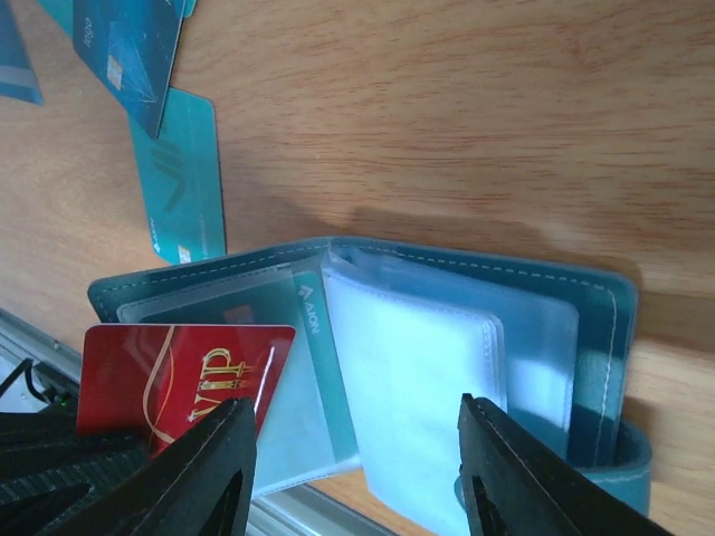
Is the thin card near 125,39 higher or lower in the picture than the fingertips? higher
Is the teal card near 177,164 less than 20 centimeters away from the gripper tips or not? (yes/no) yes
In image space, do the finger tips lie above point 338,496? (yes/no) yes
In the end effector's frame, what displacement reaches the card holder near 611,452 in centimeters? 5.9 centimeters right, 1.1 centimeters down, 0.1 centimeters forward
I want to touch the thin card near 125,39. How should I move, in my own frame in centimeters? 8.4 centimeters left, 7.7 centimeters up, 10.4 centimeters forward
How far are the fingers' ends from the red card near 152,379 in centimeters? 6.1 centimeters
